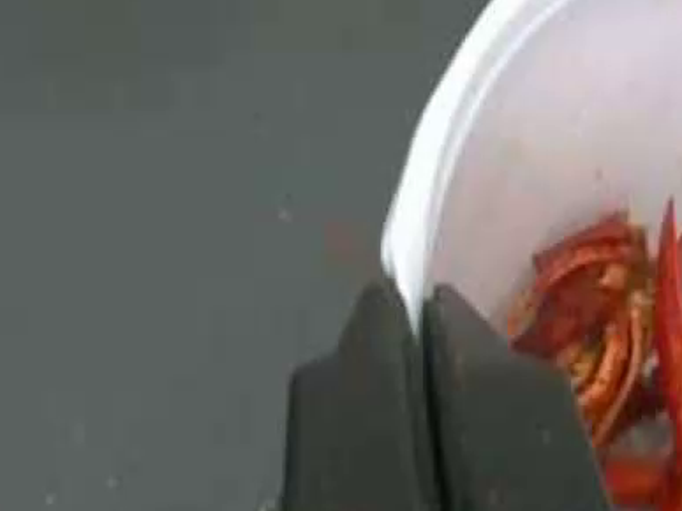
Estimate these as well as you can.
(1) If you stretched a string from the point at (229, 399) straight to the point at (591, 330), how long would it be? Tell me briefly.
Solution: Approximately 9.1 cm.
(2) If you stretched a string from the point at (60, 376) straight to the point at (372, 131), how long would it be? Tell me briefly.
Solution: Approximately 12.1 cm.
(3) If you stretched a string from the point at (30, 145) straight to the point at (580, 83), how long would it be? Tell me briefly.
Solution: Approximately 15.4 cm.
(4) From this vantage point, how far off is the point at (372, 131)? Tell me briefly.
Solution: 28.6 cm or so.
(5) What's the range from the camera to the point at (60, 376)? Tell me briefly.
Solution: 21.2 cm or so.
